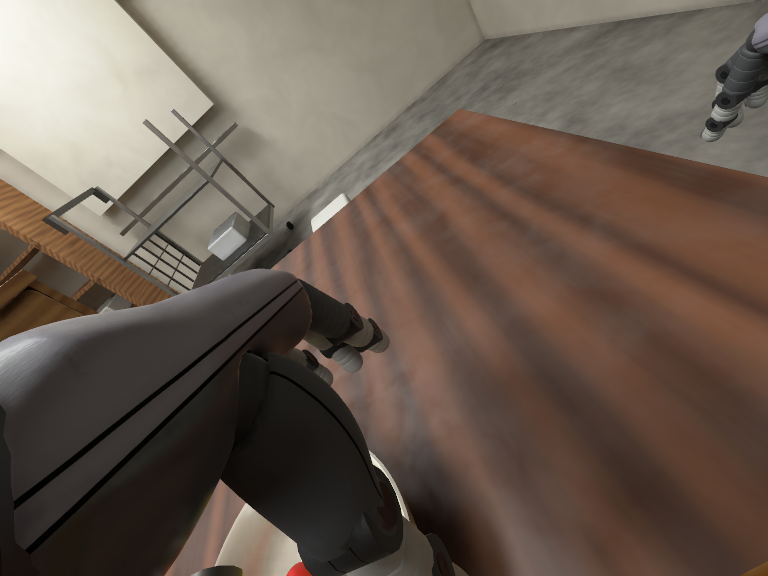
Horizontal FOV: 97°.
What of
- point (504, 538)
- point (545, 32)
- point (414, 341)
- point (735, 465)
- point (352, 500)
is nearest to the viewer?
point (352, 500)

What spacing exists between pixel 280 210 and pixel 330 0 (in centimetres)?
201.8

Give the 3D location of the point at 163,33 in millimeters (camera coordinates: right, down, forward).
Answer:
(-1865, -2152, 2857)

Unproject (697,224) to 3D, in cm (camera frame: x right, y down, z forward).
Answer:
(19.5, -4.0, 21.0)

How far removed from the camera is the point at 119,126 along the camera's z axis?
3.000 m

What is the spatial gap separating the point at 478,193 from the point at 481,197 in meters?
0.010

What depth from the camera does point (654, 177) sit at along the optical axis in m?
0.250

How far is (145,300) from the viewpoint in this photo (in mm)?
3486

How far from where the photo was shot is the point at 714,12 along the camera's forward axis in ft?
5.340

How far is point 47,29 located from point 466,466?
4.105 m

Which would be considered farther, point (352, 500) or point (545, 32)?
point (545, 32)

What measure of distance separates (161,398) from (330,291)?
0.385 m

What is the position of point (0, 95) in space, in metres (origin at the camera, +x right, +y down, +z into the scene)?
(-3.072, -1.542, 2.706)

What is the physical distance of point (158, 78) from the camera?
113.97 inches

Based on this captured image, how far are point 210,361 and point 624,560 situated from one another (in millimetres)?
187

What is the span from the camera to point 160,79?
2902mm

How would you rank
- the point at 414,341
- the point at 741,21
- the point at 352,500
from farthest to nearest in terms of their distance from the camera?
the point at 741,21
the point at 414,341
the point at 352,500

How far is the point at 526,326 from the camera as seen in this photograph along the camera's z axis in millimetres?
238

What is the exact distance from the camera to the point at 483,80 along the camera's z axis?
2839 mm

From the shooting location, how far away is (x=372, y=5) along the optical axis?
311.1 cm

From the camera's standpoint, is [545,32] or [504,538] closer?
[504,538]

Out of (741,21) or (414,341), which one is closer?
(414,341)

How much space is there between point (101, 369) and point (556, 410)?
0.210 metres
